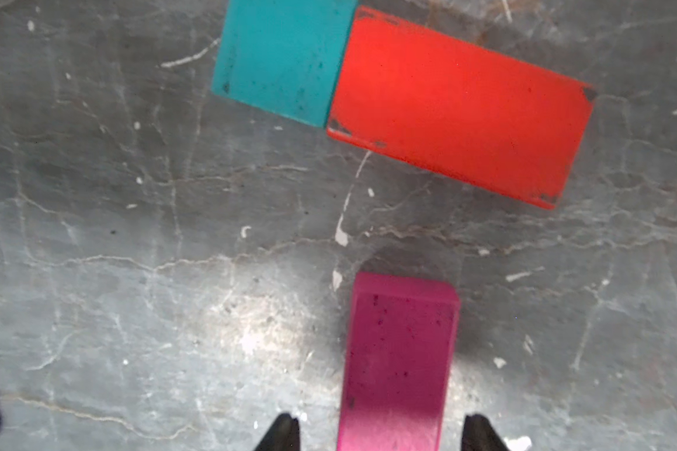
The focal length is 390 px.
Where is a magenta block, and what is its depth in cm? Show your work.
Pixel: (397, 384)
Edges: (342, 386), (446, 399)
Size in pixels = √((446 - 342)² + (399 - 386)²) = 105 px
Real size ≈ 2.7 cm
Depth = focal length × real size / size in pixels = 390 × 2.7 / 105 = 10.0 cm
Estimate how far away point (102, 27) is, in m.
0.106
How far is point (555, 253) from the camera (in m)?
0.113
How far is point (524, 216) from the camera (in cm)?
11.2
